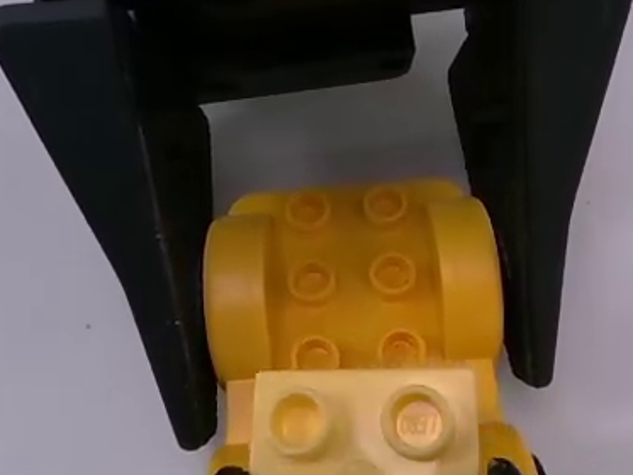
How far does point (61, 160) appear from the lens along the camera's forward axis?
0.104m

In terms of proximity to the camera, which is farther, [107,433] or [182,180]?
[107,433]

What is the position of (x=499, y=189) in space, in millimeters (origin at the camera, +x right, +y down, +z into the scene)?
(34, -9, 122)

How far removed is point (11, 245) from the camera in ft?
0.555

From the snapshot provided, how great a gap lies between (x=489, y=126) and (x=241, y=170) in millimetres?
71

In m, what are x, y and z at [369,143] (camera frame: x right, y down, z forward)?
(0.014, -0.024, 0.173)

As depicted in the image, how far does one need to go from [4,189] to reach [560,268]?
5.48 inches

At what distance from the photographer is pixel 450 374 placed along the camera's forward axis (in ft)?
0.296

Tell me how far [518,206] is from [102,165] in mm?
68

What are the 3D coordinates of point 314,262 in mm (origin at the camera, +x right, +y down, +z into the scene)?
(0, 4, 117)

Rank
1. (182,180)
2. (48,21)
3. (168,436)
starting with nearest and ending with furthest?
(48,21)
(182,180)
(168,436)

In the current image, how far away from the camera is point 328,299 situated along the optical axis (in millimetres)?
115

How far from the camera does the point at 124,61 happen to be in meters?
0.100

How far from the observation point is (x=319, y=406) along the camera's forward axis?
89mm

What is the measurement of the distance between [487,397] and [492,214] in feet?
0.120

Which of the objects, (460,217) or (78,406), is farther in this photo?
(78,406)

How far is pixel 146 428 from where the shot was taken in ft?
0.474

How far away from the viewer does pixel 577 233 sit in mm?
156

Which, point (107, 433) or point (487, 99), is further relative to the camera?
point (107, 433)

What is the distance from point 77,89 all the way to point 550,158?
0.244ft

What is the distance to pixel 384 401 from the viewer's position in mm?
90

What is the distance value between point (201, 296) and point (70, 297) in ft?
0.183

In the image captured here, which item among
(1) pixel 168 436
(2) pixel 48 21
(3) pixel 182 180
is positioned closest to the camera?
(2) pixel 48 21
